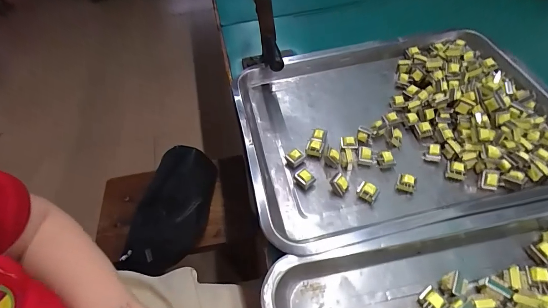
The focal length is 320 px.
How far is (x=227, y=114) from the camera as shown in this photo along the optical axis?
1.330 m

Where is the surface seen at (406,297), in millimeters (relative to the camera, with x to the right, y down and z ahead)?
(118, 128, 287)

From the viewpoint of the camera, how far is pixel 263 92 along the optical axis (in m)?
0.451

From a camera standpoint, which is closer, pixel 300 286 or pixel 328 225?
pixel 300 286

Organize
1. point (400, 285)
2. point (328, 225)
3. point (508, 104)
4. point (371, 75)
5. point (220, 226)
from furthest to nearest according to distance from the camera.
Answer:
point (220, 226) → point (371, 75) → point (508, 104) → point (328, 225) → point (400, 285)

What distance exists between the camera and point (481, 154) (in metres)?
0.355

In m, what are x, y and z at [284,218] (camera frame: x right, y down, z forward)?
(0.012, 0.069, 0.342)

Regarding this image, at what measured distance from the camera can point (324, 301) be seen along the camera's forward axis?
0.288m

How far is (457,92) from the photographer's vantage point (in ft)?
1.284

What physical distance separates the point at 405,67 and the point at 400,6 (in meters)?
0.293

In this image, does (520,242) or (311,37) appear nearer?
(520,242)

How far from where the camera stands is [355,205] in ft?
1.121

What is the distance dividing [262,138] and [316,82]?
125 mm

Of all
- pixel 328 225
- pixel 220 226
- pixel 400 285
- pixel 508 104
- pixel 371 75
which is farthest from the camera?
pixel 220 226

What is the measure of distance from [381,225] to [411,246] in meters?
0.033

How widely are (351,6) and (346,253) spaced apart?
50.2 cm

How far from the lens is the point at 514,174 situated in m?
0.337

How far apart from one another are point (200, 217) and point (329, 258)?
0.396 metres

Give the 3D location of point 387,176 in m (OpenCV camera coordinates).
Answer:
(0.131, 0.026, 0.368)

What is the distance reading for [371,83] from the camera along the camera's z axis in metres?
0.448

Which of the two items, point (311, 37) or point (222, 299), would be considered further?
point (311, 37)

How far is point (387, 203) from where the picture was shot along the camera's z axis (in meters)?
0.342

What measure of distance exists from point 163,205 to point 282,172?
37.1 cm
